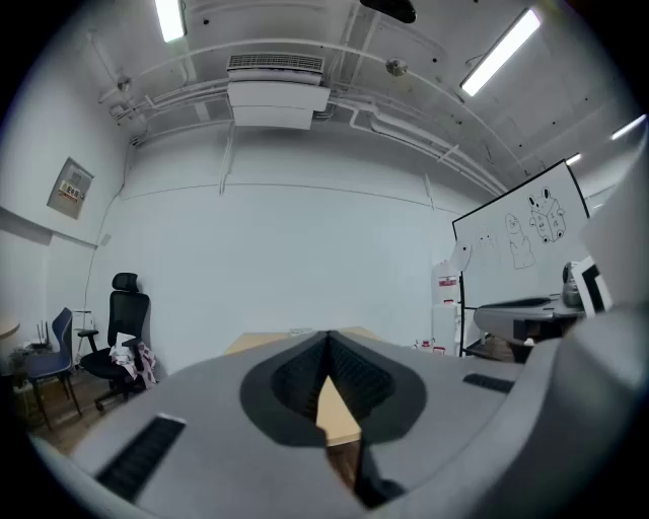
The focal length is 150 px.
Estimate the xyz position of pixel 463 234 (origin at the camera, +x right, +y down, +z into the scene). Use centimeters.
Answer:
(133.9, -22.4, 115.7)

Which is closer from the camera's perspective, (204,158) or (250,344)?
(250,344)

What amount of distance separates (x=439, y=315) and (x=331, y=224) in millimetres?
1514

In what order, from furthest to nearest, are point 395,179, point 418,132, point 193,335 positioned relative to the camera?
point 395,179, point 418,132, point 193,335

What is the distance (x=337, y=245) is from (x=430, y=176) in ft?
6.794

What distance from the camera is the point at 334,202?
1524mm

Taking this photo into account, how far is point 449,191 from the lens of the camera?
2057 mm

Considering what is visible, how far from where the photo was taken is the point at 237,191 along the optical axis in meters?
1.351

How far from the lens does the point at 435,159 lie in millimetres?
2185

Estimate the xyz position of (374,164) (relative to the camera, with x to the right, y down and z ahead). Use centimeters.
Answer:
(65.9, -122.7, 176.9)

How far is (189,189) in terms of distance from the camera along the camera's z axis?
1244 mm

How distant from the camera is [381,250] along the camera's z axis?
1.512 meters

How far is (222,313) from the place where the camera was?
43.57 inches

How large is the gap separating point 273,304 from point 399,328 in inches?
48.62

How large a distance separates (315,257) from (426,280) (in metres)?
1.287

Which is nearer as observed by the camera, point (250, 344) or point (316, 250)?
point (250, 344)

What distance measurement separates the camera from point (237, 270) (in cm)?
120.9

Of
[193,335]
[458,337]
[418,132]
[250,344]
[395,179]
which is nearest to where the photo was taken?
[250,344]

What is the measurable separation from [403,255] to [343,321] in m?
0.946

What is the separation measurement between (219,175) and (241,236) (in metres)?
0.789

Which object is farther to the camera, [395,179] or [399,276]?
[395,179]

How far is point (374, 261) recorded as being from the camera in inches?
57.97

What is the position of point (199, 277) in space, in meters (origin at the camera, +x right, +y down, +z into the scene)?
(-1.107, 0.172, 1.123)
